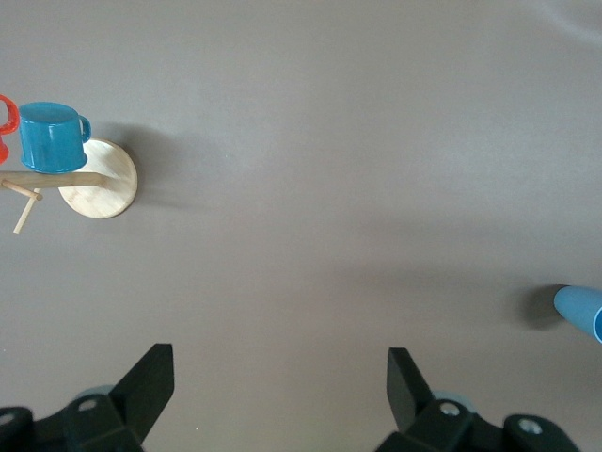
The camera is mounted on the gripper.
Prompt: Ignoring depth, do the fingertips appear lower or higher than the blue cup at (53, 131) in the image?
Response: lower

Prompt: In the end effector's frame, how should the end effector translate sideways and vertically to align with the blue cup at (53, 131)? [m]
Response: left: 0.297; up: 0.158

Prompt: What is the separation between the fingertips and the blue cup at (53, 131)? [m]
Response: 0.445

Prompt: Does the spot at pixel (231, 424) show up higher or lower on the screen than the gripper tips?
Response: lower

